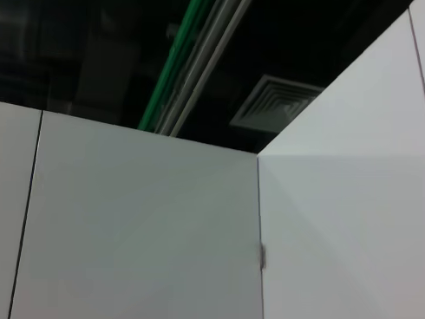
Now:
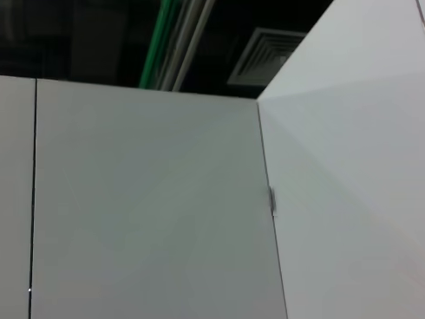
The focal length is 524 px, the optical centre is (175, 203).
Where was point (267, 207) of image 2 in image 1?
[256, 263]
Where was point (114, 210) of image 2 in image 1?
[103, 250]
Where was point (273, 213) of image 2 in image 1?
[262, 269]
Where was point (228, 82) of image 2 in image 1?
[230, 123]
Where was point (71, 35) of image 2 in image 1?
[82, 60]
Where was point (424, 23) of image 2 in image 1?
out of view
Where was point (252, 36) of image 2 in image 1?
[259, 82]
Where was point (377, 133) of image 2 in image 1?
[373, 208]
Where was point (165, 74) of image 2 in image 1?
[170, 108]
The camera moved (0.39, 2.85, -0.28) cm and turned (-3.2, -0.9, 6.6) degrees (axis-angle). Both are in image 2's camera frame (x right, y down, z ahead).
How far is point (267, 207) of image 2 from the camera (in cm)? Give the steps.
Same point in image 1: (256, 263)
Lens distortion: small
With the camera's turn undone = (256, 263) rotated by (3.2, 0.9, -6.6) degrees = (269, 224)
Shift in y = 224 - 207 = 17 px
Pixels from centre = 224 - 203 = 21 px
Depth = (focal length × move down - pixels from centre × move ahead) / shift = (524 × 2.85 - 21 × (-0.28)) / 17 = (1493.4 - (-5.88)) / 17 = 1499.28 / 17 = 88.2 cm
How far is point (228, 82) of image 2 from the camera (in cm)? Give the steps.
Same point in image 1: (230, 123)
Lens distortion: small
With the camera's turn undone = (230, 123) rotated by (3.2, 0.9, -6.6) degrees = (228, 86)
Shift in y = 86 - 82 = 4 px, too small to triangulate
Estimated depth ≈ 355.1 cm
